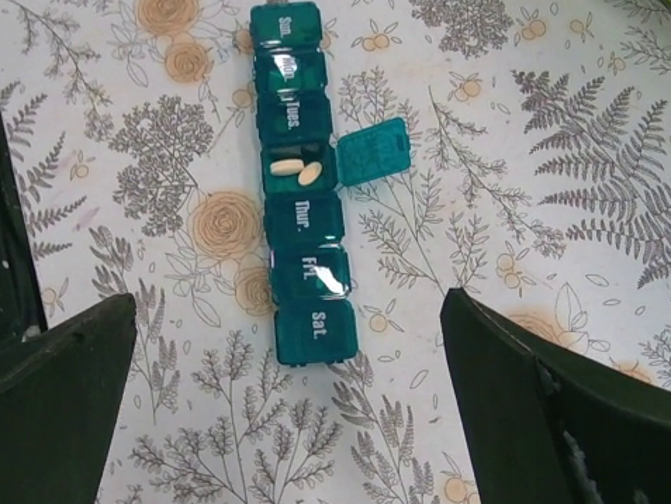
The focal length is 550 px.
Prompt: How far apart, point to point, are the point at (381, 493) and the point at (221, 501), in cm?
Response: 8

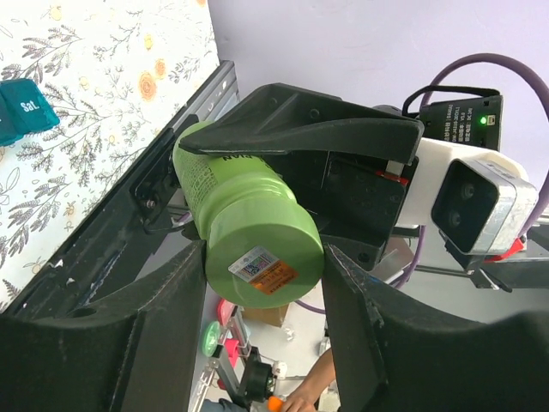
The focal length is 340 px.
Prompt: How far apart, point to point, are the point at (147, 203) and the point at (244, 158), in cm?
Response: 33

